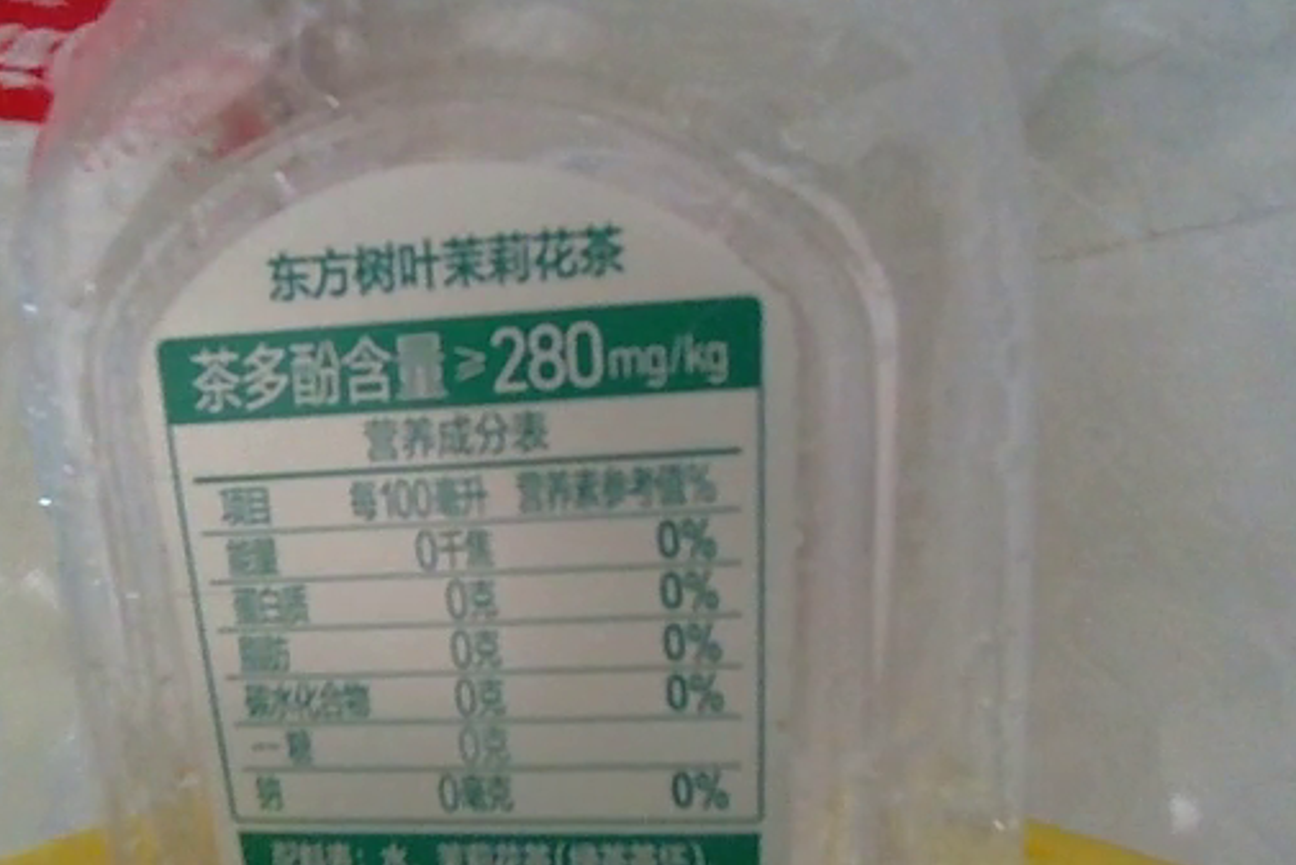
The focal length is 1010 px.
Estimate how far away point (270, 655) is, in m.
0.061
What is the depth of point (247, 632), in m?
0.061
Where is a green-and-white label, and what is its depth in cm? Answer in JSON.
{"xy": [478, 476], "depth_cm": 5.8}
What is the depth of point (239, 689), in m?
0.062
